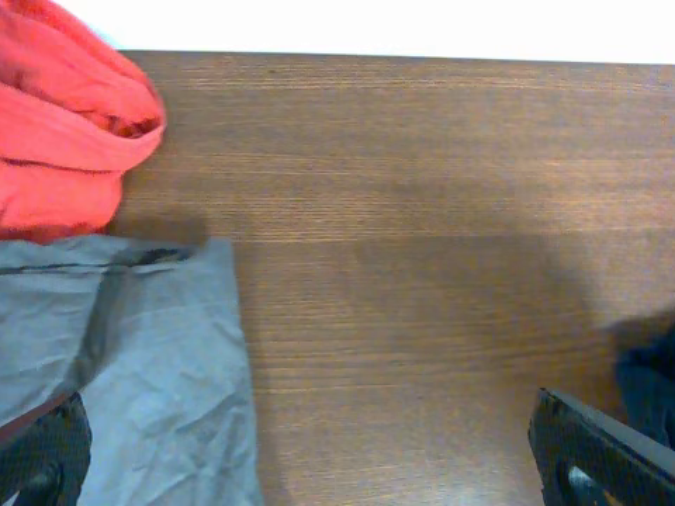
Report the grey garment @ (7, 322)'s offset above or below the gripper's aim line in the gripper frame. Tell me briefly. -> It's 76 mm down.
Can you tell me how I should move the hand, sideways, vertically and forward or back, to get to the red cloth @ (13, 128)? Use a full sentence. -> Move the gripper 187 mm left, 18 mm up and 217 mm forward.
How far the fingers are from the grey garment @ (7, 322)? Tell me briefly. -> Close to 238 mm.
